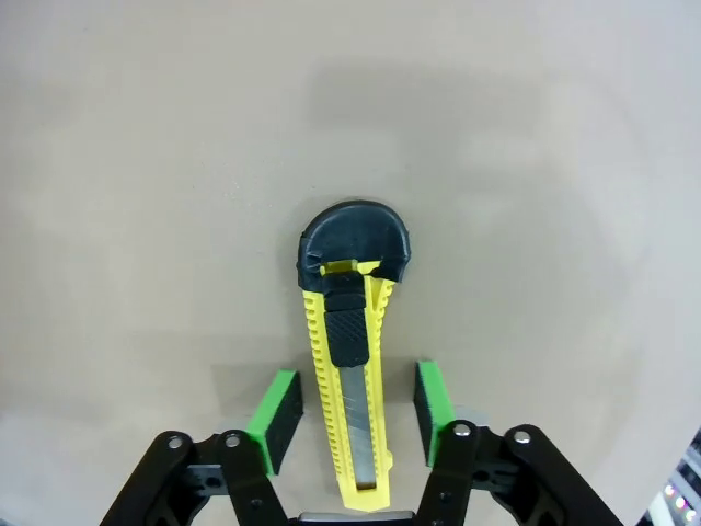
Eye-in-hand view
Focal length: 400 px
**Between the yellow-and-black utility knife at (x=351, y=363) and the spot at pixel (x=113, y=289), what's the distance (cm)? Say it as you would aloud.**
ten centimetres

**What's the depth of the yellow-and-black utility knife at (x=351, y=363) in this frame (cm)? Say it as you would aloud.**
fourteen centimetres

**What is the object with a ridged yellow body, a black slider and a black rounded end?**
It is a utility knife.

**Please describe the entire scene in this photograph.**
A yellow and black utility knife lies on a plain, pale surface with its black end pointing away from the gripper. Two black gripper fingers with green-edged pads reach in from the bottom of the view, one on either side of the knife. Soft shadows fall across the surface, and a few small bright lights are visible in the lower right corner.

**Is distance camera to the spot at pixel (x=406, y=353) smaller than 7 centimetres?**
no

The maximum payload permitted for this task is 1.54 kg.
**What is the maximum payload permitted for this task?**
1.54 kg

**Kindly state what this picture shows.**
The picture shows a black gripper with green-edged pads positioned around a yellow and black utility knife on a pale surface.

